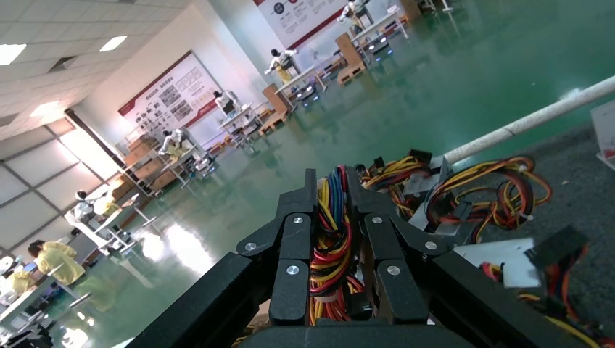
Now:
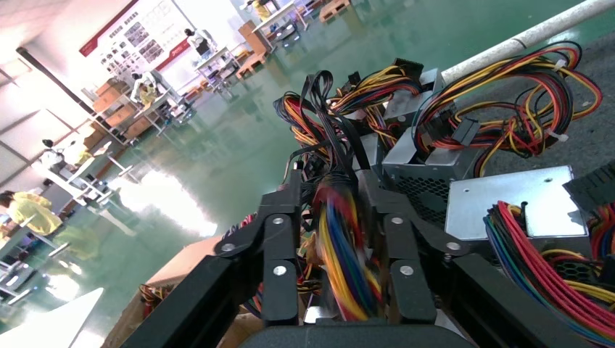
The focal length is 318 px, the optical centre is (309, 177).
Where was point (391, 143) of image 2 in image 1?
[409, 214]
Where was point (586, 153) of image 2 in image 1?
[565, 222]
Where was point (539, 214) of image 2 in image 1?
[512, 271]
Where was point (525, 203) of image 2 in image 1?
[503, 263]
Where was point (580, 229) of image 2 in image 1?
[536, 282]
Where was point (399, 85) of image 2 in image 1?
[414, 170]
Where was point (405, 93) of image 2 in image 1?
[419, 174]
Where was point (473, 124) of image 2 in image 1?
[468, 205]
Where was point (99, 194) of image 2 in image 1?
[123, 244]
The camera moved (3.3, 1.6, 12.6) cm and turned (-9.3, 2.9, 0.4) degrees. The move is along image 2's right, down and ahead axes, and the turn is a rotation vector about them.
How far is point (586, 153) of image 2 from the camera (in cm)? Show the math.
Same point in image 1: (565, 222)
Lens distortion: small
Without the rotation = (565, 222) rotated by (9.3, -2.9, -0.4) degrees = (538, 168)
Parallax in x = 538 - 586 = -48 px
Pixels from centre = 538 - 309 = 229 px
Depth = (focal length * move right - pixels from centre * move ahead) / parallax = (318 * 3.3 - 229 * 12.6) / (-48) = (1049.4 - 2885.4) / (-48) = -1836 / (-48) = 38.2 cm
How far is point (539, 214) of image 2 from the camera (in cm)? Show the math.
Same point in image 1: (512, 271)
Lens distortion: small
Without the rotation = (512, 271) rotated by (9.3, -2.9, -0.4) degrees = (484, 214)
Parallax in x = 484 - 539 = -55 px
Pixels from centre = 484 - 309 = 175 px
Depth = (focal length * move right - pixels from centre * move ahead) / parallax = (318 * 3.3 - 175 * 12.6) / (-55) = (1049.4 - 2205) / (-55) = -1155.6 / (-55) = 21.0 cm
